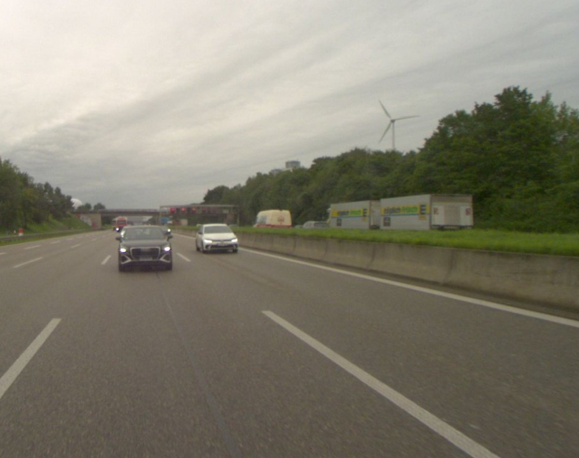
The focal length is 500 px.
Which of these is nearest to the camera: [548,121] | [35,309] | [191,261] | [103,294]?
[35,309]

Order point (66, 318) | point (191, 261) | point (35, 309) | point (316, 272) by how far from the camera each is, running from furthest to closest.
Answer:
point (191, 261)
point (316, 272)
point (35, 309)
point (66, 318)

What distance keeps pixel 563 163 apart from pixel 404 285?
2006 inches

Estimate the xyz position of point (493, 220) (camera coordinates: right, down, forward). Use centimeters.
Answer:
(1094, -49, 3474)

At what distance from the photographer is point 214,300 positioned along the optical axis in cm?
1063

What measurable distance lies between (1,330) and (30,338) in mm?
927

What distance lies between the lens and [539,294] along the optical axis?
10025 mm

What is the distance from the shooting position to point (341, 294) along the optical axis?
11.7 meters

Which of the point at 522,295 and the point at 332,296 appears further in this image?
the point at 332,296

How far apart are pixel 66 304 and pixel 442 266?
817cm

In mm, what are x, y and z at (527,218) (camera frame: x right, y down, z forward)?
(20788, -1002, 57381)

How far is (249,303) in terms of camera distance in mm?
10276

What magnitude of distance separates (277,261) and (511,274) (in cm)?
1014

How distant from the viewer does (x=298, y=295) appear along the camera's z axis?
37.7 feet

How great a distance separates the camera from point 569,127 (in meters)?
65.3

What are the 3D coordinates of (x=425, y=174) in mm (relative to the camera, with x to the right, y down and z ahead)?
(15171, -6735, 71004)

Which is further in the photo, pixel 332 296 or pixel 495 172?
pixel 495 172

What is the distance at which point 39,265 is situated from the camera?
759 inches

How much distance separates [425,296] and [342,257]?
20.3 ft

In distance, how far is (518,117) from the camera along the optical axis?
209ft

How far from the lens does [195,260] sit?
823 inches

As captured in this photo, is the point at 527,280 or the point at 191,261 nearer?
the point at 527,280

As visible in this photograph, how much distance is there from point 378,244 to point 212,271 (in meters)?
5.03
